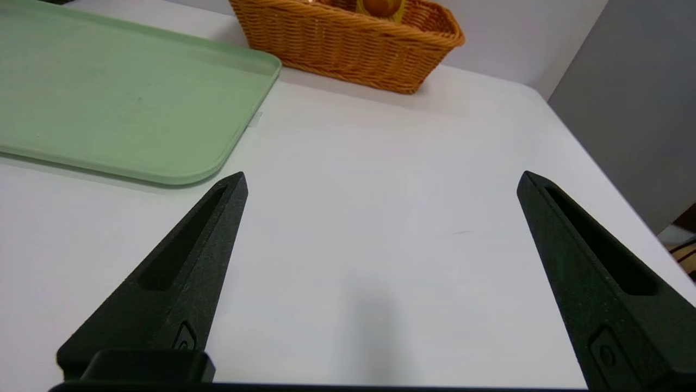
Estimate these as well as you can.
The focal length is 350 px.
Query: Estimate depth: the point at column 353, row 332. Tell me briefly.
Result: Somewhere near 0.197 m.
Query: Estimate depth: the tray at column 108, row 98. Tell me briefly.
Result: Somewhere near 0.317 m.
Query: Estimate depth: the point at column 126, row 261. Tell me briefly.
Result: Somewhere near 0.202 m.
